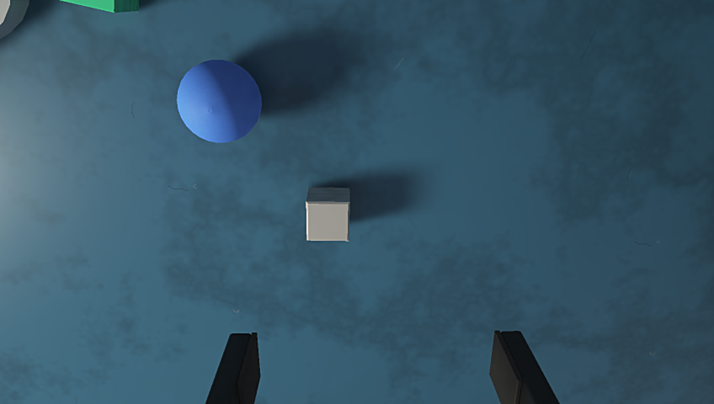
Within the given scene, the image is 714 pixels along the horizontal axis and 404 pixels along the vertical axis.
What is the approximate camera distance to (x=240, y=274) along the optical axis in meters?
0.304

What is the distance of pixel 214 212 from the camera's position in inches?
11.35

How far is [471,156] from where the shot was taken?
10.96 inches

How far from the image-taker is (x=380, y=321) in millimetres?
320

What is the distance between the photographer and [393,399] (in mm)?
345

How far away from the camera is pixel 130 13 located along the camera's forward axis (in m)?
0.246

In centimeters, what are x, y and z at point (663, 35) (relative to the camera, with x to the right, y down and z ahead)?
(15.7, -8.5, 25.6)

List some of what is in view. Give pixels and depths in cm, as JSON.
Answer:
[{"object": "block", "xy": [327, 214], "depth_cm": 26.5}, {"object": "ball", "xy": [219, 101], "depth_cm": 22.5}]

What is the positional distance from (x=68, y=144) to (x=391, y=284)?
7.87 inches

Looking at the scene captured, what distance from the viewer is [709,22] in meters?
0.254

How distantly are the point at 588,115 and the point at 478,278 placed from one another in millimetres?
113

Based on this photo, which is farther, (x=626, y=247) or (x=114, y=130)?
(x=626, y=247)

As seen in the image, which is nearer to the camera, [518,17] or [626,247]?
[518,17]

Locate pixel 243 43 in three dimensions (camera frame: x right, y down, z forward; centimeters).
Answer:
(-5.7, -8.0, 25.3)

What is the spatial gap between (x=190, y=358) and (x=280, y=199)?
5.11 inches

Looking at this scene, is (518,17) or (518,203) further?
(518,203)

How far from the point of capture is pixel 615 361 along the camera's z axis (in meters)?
0.336

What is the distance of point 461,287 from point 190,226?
0.552 ft
